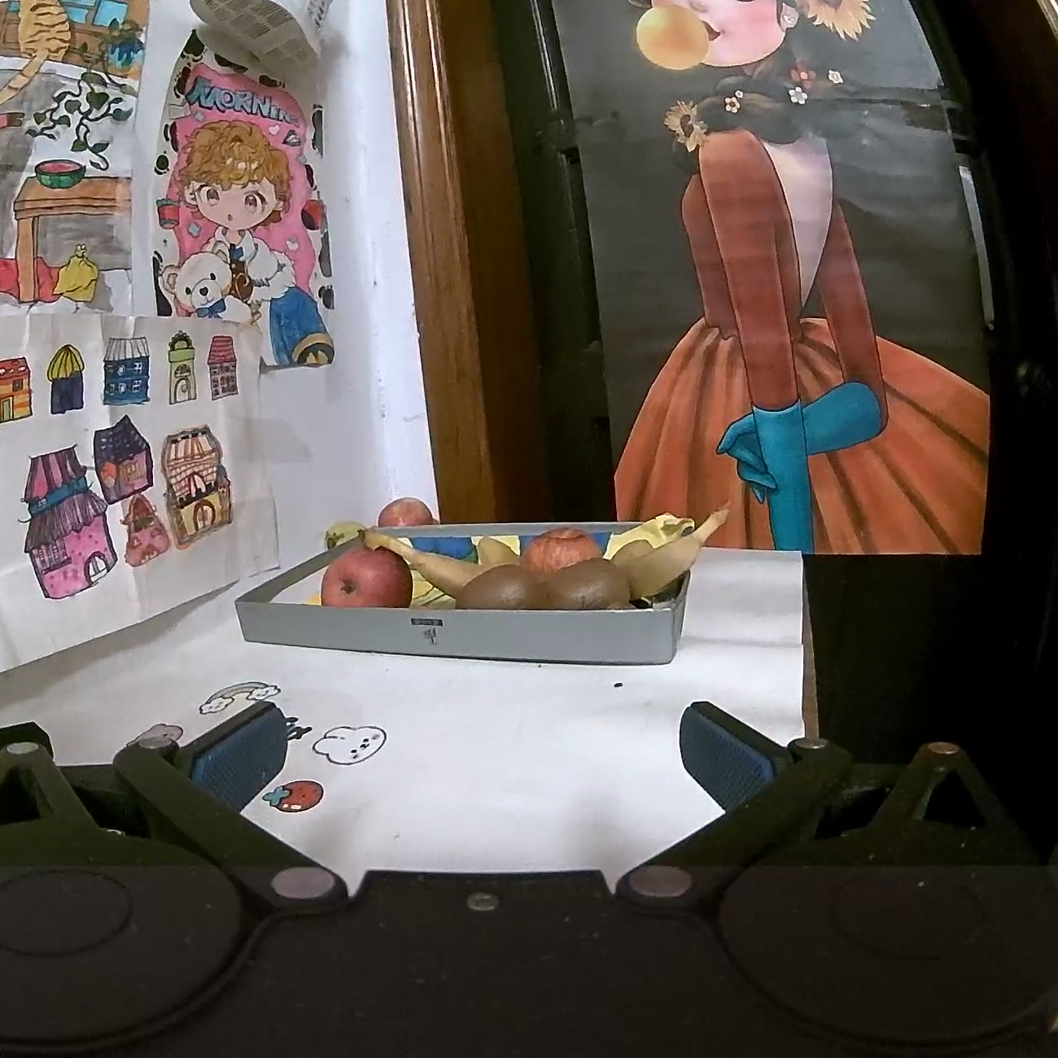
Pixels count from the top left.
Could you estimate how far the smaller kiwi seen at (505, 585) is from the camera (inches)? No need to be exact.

16 in

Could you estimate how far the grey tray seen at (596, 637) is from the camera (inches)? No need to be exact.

15 in

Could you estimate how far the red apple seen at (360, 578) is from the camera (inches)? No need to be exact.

17 in

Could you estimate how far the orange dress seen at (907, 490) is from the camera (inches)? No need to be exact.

29 in

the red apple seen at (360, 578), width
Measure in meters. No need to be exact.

0.04 m

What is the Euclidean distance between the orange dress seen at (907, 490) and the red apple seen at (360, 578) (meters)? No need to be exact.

0.77 m

